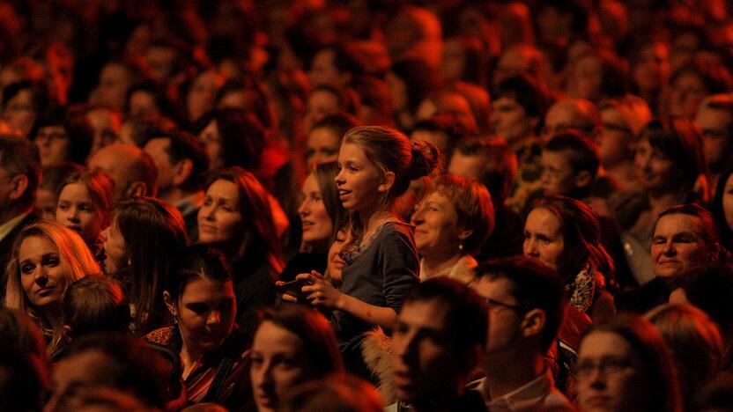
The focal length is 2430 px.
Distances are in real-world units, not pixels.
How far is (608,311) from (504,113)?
250 inches

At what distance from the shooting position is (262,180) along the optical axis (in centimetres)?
1575

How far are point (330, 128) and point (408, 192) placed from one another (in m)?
3.46

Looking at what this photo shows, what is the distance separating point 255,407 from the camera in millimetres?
9930

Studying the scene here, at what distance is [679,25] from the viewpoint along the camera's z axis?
24.9 meters

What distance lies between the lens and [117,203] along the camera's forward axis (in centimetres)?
1283

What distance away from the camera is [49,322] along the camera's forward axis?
38.7 feet

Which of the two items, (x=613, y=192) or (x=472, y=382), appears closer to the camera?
(x=472, y=382)

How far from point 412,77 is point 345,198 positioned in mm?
9796

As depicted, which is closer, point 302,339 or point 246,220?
point 302,339

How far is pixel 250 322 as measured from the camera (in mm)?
12187

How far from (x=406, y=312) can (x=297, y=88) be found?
1271 centimetres

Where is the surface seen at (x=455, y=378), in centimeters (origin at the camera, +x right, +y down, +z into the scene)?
(31, 60, 837)

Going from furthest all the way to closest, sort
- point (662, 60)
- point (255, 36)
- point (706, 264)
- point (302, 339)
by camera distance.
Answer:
point (255, 36), point (662, 60), point (706, 264), point (302, 339)

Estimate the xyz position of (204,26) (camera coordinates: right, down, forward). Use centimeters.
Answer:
(-190, -211, 2856)

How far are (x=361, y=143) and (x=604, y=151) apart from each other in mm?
6283

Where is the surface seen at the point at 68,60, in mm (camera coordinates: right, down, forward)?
(-2953, -1444, 24078)

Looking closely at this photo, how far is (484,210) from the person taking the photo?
12023mm

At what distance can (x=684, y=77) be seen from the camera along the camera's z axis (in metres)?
19.2

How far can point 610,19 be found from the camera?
26453 mm

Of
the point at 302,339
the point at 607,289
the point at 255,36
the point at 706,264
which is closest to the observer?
the point at 302,339

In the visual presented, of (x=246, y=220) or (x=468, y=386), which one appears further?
(x=246, y=220)

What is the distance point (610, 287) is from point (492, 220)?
2.23 feet
